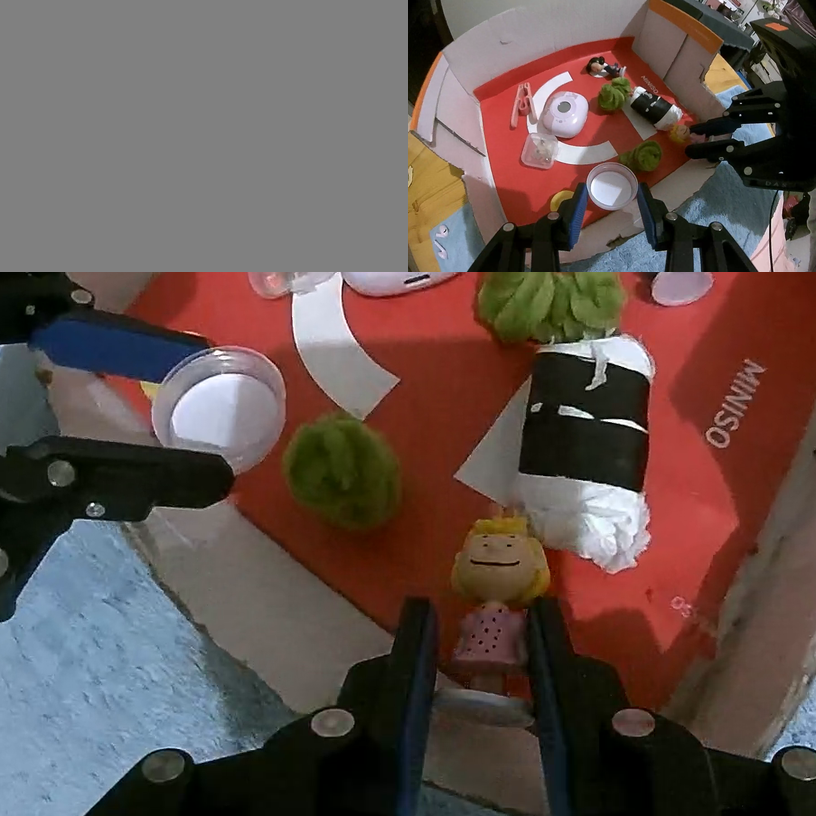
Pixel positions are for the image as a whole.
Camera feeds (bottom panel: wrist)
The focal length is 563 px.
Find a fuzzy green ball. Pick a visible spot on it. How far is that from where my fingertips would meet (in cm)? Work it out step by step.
Where the fingertips would meet: pixel (481, 638), depth ≈ 12.9 cm
Fuzzy green ball: pixel (342, 471), depth ≈ 13.7 cm
Forward = object depth - fingertip depth = 13.7 - 12.9 = 0.8 cm
Right of the fingertips ≈ -3.5 cm
Down from the fingertips ≈ -4.0 cm
Distance = √(forward² + right² + down²) = √(0.8² + (-3.5)² + (-4.0)²) = 5.4 cm
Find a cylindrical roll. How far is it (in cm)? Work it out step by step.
Position in the image: (587, 448)
Edges: (519, 452), (649, 454)
Apparent span = √((649 - 519)² + (454 - 452)²) = 130 px
Real span ≈ 3.4 cm
Depth = focal length · real span / apparent span = 563 · 3.4 / 130 = 14.7 cm
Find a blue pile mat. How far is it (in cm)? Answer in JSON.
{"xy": [138, 647], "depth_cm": 16.0}
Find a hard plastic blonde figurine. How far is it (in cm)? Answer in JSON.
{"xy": [496, 592], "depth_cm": 11.9}
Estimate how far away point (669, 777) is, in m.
0.065
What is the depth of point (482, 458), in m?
0.162
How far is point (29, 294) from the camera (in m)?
0.120
